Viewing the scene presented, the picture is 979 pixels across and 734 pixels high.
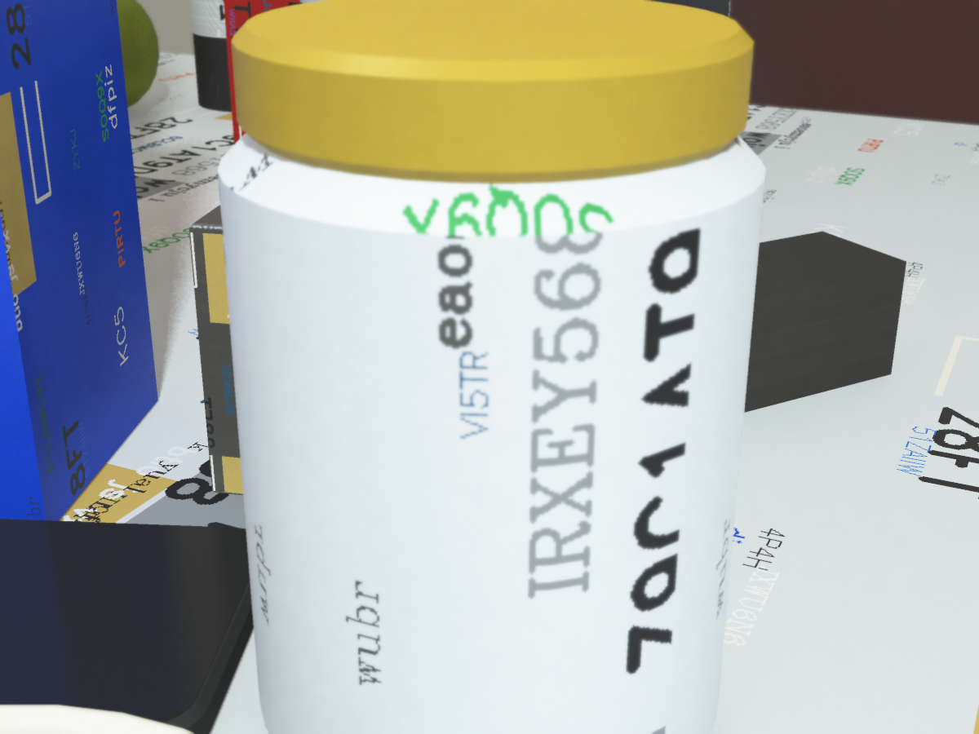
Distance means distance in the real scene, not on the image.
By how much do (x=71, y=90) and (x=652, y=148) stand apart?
172 millimetres

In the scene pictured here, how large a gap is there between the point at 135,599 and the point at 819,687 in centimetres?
12.9

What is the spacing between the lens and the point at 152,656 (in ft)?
0.745

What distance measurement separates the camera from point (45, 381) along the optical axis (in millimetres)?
277

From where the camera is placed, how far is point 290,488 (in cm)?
18.1

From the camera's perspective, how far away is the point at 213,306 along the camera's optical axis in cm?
28.1

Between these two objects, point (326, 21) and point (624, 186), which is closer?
point (624, 186)

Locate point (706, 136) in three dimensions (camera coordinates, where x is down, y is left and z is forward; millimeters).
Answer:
(-30, -28, 165)

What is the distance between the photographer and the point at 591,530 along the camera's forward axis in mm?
173

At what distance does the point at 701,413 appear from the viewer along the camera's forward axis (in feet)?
0.581

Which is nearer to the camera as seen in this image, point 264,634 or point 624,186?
point 624,186

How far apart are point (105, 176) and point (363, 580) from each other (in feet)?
0.542

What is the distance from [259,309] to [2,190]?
0.348ft

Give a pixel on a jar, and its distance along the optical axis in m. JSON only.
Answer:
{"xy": [490, 360], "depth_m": 0.160}

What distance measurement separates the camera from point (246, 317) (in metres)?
0.178

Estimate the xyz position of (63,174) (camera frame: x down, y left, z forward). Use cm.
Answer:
(-4.2, 9.4, 28.1)

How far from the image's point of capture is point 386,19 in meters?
0.184
